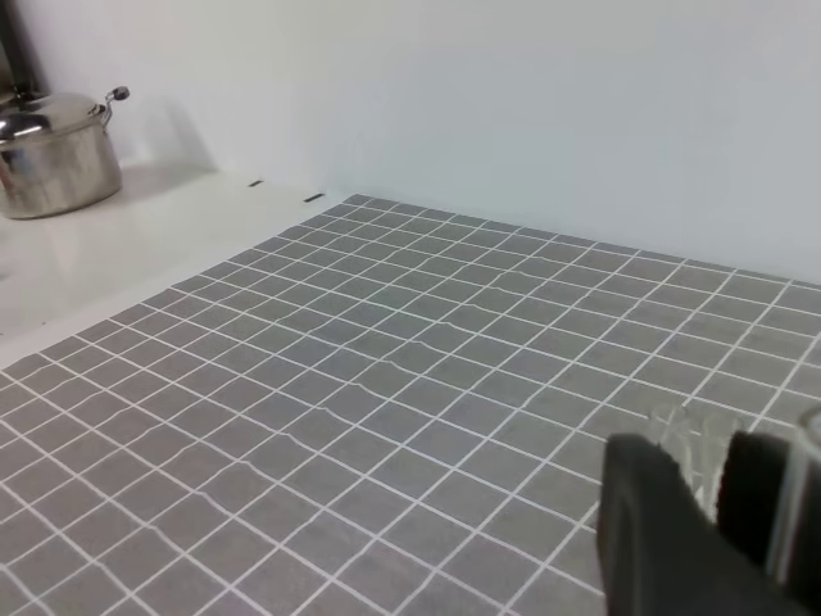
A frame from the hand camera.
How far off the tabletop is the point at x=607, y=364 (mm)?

Its height is 0 millimeters.

